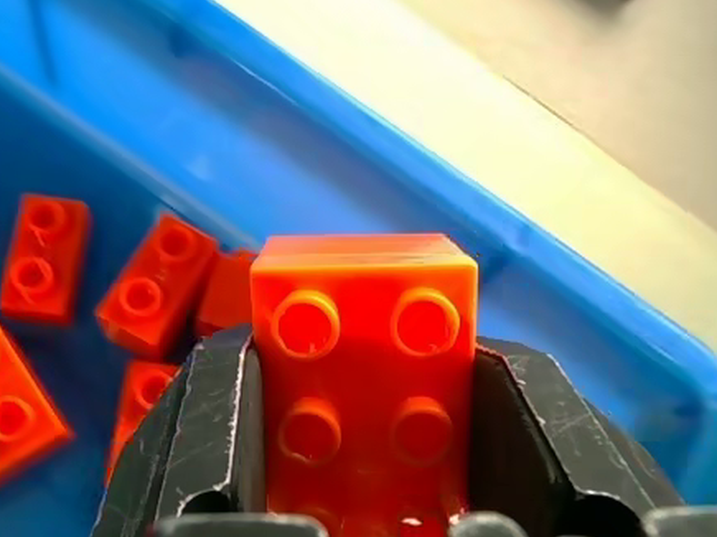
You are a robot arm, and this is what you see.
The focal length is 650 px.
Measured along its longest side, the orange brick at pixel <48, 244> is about 0.032 m.
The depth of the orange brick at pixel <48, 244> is 0.162 m.
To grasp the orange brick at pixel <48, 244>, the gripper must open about 0.017 m.
